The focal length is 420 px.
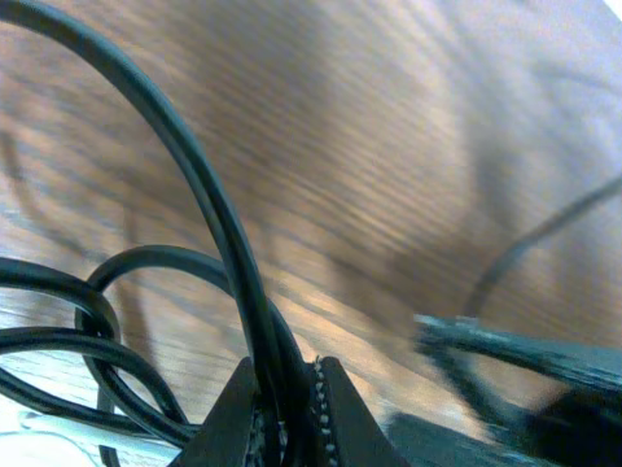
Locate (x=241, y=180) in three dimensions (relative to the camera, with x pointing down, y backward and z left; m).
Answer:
(-0.024, -0.195, 0.032)

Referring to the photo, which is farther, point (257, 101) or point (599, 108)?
point (599, 108)

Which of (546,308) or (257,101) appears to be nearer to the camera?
(257,101)

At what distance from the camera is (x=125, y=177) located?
170 mm

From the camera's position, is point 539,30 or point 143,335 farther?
point 539,30

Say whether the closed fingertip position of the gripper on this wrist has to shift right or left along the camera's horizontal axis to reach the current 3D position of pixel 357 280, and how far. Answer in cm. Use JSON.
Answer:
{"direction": "right", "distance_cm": 3.0}

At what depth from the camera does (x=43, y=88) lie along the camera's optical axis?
156 mm

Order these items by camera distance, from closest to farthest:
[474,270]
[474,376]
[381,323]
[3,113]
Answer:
[3,113], [474,376], [381,323], [474,270]

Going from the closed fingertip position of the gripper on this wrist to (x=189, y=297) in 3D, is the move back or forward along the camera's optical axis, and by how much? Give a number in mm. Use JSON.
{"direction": "forward", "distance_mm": 88}

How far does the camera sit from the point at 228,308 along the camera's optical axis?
19.1 centimetres

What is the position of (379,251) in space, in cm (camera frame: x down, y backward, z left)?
(1.0, -23.3, -3.7)

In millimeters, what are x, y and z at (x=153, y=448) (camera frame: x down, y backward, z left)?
(88, -169, 65)

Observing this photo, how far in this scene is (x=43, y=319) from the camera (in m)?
0.15

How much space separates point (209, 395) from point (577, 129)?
32.3 centimetres

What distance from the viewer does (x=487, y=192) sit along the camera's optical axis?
10.89 inches

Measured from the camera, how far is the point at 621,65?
35.9 centimetres

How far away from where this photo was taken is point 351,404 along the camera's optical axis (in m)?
0.07

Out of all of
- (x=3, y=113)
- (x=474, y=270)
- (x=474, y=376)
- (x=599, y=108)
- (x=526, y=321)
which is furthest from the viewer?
(x=599, y=108)

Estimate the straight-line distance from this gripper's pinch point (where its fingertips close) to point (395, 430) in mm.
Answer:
58

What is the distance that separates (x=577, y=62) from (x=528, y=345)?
0.27 m

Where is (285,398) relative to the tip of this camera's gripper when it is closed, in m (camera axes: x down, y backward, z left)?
(-0.002, 0.015, 0.000)

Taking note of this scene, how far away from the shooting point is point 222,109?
19.1 cm

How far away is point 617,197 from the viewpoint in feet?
1.16

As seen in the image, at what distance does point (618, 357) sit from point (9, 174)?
24.3cm

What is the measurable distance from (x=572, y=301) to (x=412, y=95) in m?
0.20

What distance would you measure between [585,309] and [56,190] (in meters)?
0.36

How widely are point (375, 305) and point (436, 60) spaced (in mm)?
151
